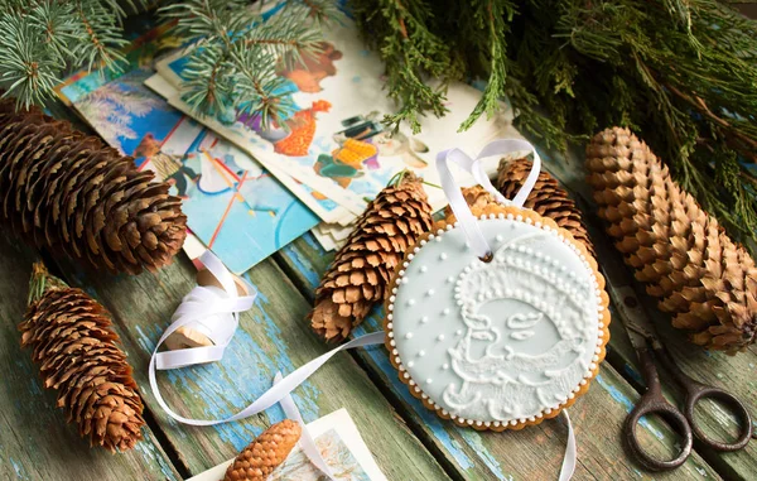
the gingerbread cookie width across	8.4 cm
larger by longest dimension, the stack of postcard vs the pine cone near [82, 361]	the stack of postcard
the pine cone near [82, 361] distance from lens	39.6 cm
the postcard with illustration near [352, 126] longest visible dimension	15.9 cm
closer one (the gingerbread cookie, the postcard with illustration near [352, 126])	the gingerbread cookie
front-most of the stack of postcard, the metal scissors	the metal scissors
